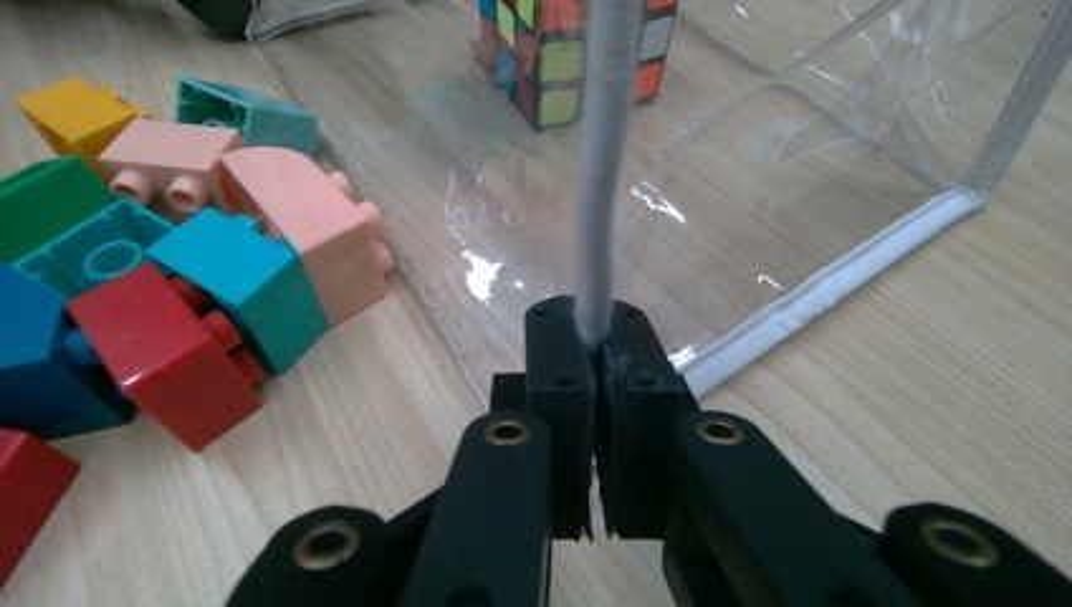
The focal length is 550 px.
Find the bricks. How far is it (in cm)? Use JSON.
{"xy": [163, 289], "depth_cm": 12.6}
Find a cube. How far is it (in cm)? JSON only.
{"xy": [557, 56], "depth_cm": 19.2}
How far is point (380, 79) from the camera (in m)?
0.234
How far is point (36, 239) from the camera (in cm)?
14.7
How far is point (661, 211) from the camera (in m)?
0.193
